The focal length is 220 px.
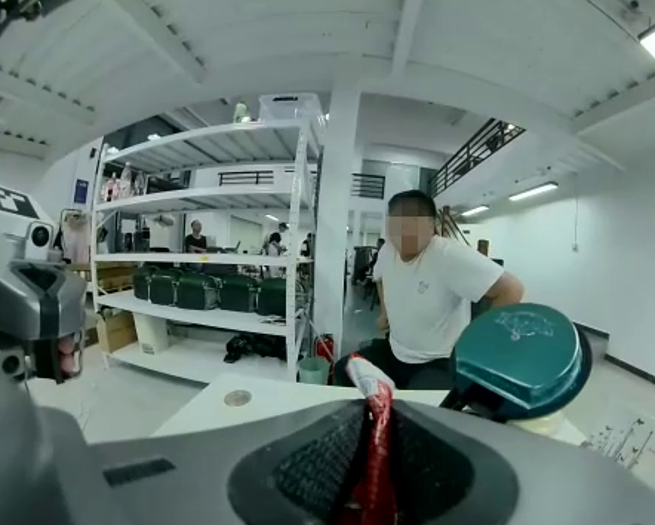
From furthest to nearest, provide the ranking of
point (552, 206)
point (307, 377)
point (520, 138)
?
point (552, 206) > point (520, 138) > point (307, 377)

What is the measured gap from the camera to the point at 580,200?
2118 mm

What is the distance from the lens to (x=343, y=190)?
1774 millimetres

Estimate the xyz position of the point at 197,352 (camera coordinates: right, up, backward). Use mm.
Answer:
(-1185, -751, -1844)

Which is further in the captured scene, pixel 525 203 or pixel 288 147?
pixel 525 203

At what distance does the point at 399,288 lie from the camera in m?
0.929

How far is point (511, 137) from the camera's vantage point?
2625mm

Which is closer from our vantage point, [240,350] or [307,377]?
[307,377]

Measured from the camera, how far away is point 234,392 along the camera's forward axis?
1.485ft

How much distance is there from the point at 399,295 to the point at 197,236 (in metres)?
4.174

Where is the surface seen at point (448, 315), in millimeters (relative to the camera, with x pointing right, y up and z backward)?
(483, -209, -794)

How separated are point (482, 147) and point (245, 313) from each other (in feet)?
17.801

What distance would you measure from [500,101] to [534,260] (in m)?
3.265

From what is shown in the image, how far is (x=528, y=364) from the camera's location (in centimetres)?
7.8

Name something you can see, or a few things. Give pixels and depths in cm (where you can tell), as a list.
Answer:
- teal lid (519, 355): 8.6 cm
- tea bag (365, 494)

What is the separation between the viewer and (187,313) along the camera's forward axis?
150.9 centimetres

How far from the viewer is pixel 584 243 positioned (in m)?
2.022

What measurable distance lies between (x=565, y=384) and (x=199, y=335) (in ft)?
8.654
